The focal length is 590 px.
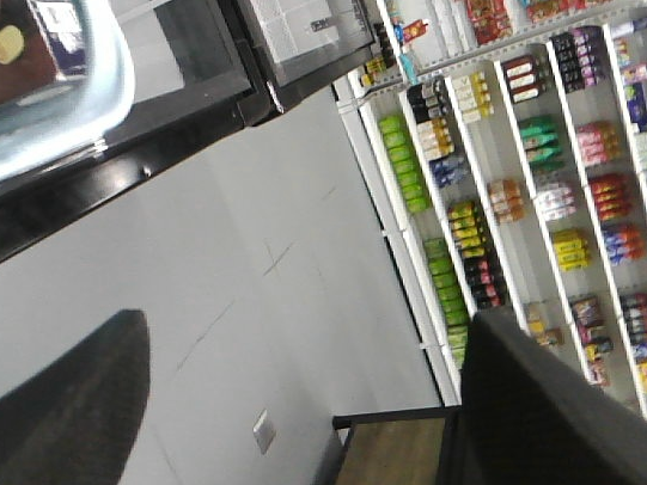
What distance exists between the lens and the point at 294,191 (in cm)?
290.8

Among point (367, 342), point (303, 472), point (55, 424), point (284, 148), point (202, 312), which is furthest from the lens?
point (367, 342)

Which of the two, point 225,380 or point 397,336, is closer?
point 225,380

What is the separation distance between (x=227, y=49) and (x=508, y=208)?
3.452m

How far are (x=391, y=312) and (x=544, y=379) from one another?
3.840 metres

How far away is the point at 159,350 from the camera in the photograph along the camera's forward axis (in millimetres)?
1799

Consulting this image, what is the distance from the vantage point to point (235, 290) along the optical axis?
2.240 m

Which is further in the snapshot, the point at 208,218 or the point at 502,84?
the point at 502,84

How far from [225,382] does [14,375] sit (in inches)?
32.25

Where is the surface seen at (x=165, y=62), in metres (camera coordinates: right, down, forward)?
(-0.183, -0.208, 0.673)

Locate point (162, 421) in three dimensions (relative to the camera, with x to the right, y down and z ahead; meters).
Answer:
(-0.467, 0.516, 1.755)

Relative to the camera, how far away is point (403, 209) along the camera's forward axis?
161.54 inches

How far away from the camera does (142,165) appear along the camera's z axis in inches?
23.61

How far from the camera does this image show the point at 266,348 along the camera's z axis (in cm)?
236.0

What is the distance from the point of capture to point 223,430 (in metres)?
2.009

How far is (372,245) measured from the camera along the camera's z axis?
383.0 centimetres

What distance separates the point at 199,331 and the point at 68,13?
175.4 cm

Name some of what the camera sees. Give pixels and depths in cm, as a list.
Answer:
- freezer (185, 37): 73.2 cm
- basket (108, 73): 33.0 cm
- cookies (4, 44): 30.0 cm
